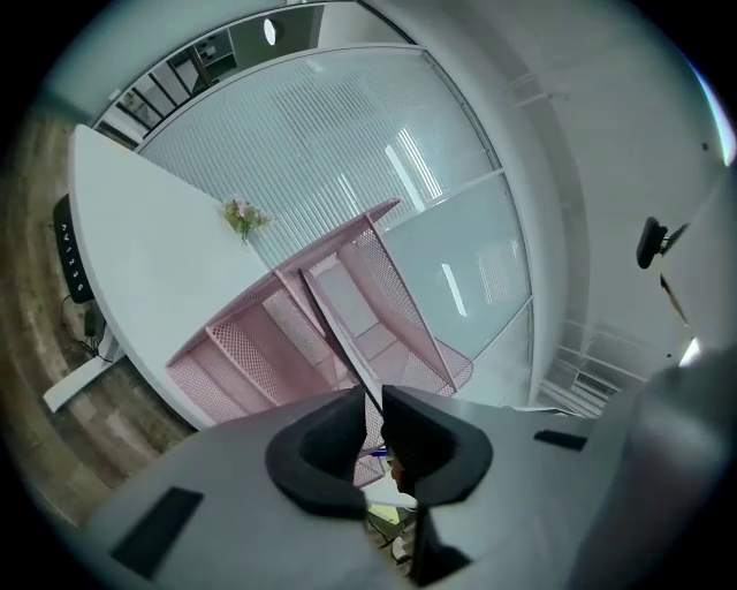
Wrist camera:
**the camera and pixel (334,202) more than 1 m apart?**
no

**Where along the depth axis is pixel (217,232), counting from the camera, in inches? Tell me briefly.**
Pixel (217,232) sits 15.1 in from the camera.

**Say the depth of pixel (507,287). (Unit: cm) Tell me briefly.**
Pixel (507,287) lies at roughly 108.7 cm from the camera.

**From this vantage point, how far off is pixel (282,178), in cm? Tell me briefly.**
From the viewpoint of this photo, pixel (282,178) is 59.1 cm away.

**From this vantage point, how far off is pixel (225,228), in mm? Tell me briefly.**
The distance between the lens and pixel (225,228) is 438 mm.

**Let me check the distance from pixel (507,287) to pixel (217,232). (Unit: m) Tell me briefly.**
The distance of pixel (507,287) from pixel (217,232) is about 1.606 m.

